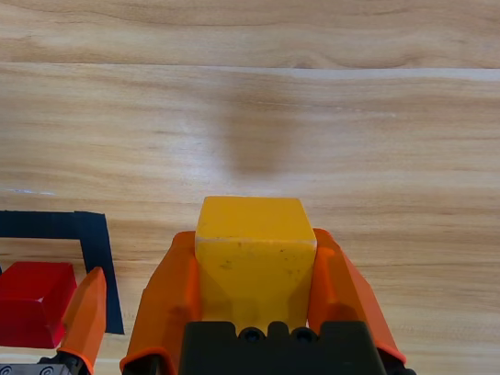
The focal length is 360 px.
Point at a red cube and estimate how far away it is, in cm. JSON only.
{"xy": [23, 304], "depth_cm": 21.0}
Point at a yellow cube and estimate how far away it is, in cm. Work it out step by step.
Position in the image: (256, 243)
Endpoints: (198, 263), (312, 266)
Apparent size = sqrt((312 - 198)**2 + (266 - 263)**2) = 114 px
True size ~ 3.8 cm
Distance from the camera = focal length * true size / apparent size = 360 * 3.8 / 114 = 12.0 cm
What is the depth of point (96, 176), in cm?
21.5
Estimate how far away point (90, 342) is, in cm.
20.7
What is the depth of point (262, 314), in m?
0.131
